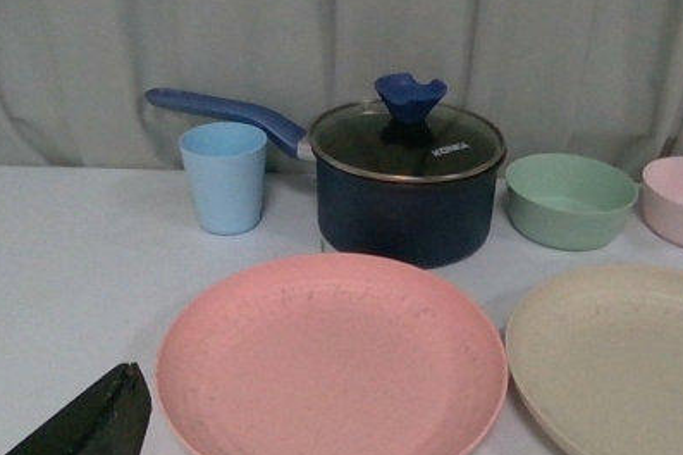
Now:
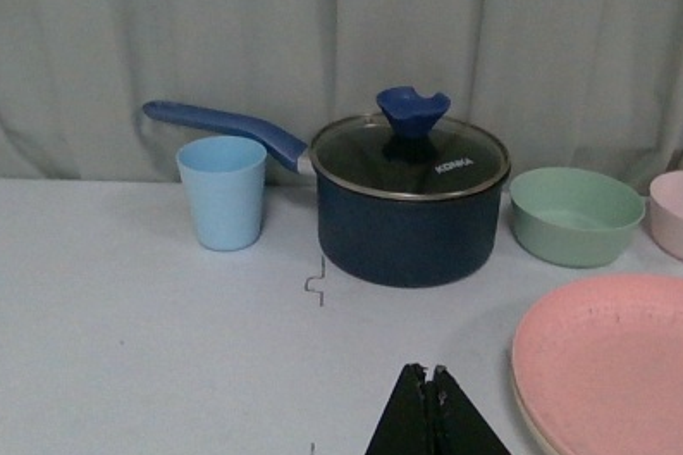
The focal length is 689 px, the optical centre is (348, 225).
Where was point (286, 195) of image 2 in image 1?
[286, 180]
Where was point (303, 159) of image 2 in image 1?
[303, 144]
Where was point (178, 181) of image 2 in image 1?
[180, 167]
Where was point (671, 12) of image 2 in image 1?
[664, 0]
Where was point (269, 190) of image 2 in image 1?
[269, 175]
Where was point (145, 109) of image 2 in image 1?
[147, 96]
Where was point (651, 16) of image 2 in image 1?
[643, 4]
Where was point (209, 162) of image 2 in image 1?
[210, 148]
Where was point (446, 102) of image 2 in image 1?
[443, 88]
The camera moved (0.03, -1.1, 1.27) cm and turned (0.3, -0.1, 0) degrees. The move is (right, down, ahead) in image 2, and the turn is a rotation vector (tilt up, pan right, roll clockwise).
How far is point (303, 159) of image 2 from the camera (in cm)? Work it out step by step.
Same point in image 1: (303, 144)
Lens distortion: small
Corrected for the turn = (303, 144) rotated by (-0.3, 0.1, 0) degrees = (304, 148)
Disparity in y = 148 − 159 = -11 px
Pixels from centre = 148 − 225 = -77 px
Depth = (focal length × move down − pixels from centre × move ahead) / disparity = (689 × (-1.1) − (-77) × 1.27) / (-11) = (-757.9 − (-97.79)) / (-11) = -660.11 / (-11) = 60.0 cm
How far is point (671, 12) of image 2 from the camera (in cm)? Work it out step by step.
Same point in image 1: (664, 0)
Lens distortion: small
Corrected for the turn = (664, 0) rotated by (-0.3, 0.1, 0) degrees = (665, 4)
Disparity in y = 4 − 12 = -8 px, too small to triangulate
Estimated depth ≈ 60.0 cm
